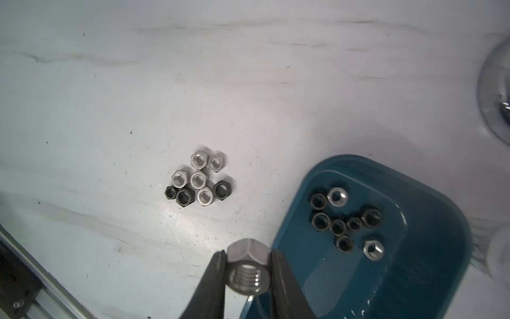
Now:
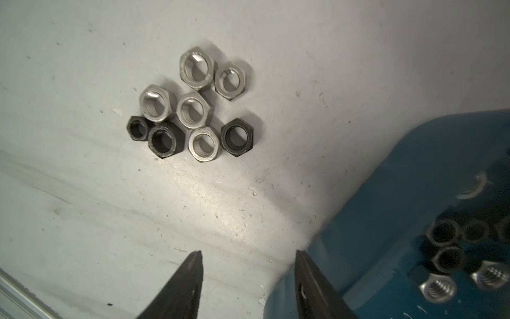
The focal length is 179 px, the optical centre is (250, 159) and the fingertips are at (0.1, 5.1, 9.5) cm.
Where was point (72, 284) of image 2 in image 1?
[124, 305]
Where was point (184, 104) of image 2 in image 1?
[193, 177]
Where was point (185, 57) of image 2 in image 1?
[193, 156]
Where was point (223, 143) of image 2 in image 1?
[214, 194]
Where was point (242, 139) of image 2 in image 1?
[224, 190]
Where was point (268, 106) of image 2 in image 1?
[236, 172]
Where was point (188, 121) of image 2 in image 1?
[196, 185]
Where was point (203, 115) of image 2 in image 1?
[203, 181]
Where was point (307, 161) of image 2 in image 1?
[261, 198]
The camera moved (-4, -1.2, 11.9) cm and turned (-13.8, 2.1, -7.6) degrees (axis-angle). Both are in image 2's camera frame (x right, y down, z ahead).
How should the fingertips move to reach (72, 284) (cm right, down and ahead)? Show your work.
Match in image 1: (124, 305)
Lens distortion: small, but non-square pixels can throw off triangulation
Depth: about 18.4 cm
Right of the camera: about -18.4 cm
Down from the camera: about 12.1 cm
Offset = (right, down, depth) - fingertips = (-18.4, 12.1, 18.4) - (0.1, 5.1, 9.5) = (-18.5, 7.0, 8.9) cm
Between the fingers? no
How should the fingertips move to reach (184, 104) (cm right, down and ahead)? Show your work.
Match in image 1: (193, 177)
Lens distortion: small, but non-square pixels can throw off triangulation
Depth: about 12.9 cm
Right of the camera: about -4.8 cm
Down from the camera: about -3.7 cm
Offset = (right, down, depth) - fingertips = (-4.8, -3.7, 12.9) - (0.1, 5.1, 9.5) = (-4.9, -8.8, 3.4) cm
Between the fingers? no
